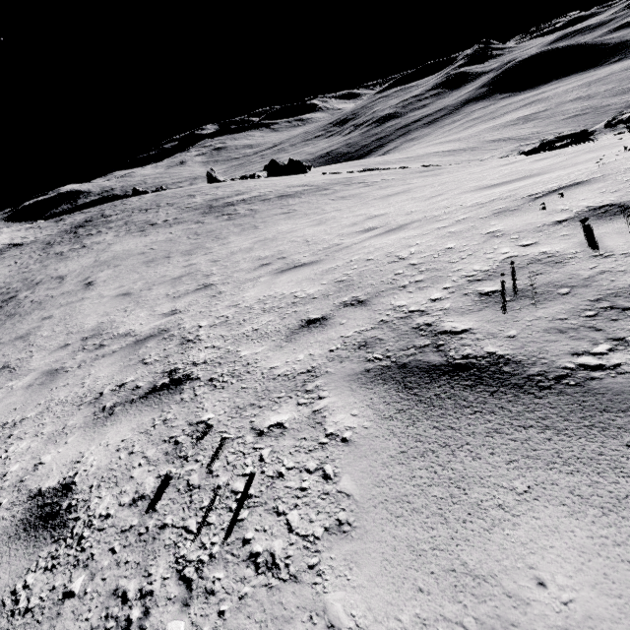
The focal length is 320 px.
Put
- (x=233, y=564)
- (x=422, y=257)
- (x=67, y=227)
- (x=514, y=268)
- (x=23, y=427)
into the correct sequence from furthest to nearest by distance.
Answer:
(x=67, y=227), (x=23, y=427), (x=422, y=257), (x=514, y=268), (x=233, y=564)

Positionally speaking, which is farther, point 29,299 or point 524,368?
point 29,299

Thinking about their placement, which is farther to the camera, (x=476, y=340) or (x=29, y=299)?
(x=29, y=299)

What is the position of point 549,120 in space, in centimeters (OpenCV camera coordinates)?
(4164, -3449, 5588)

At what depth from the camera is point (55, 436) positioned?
2.76 m

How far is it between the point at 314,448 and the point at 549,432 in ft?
2.91

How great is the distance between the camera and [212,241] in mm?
12430

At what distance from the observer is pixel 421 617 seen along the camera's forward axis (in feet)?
2.56

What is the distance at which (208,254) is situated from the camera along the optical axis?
10.0 meters

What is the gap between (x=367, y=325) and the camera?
2.21 m

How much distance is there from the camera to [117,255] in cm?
1579

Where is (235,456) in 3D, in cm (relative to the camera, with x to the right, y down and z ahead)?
(-40, 71, 158)

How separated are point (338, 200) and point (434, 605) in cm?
1376

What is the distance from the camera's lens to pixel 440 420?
49.8 inches

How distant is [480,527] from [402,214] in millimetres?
6303

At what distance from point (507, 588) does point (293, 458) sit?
0.86 m

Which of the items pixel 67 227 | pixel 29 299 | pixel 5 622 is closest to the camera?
pixel 5 622

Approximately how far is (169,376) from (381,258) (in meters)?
2.42

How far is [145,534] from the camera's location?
4.51 ft

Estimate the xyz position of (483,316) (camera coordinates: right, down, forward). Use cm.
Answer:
(94, 1, 175)

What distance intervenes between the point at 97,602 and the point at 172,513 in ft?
1.14

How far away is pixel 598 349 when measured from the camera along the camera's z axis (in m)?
1.26
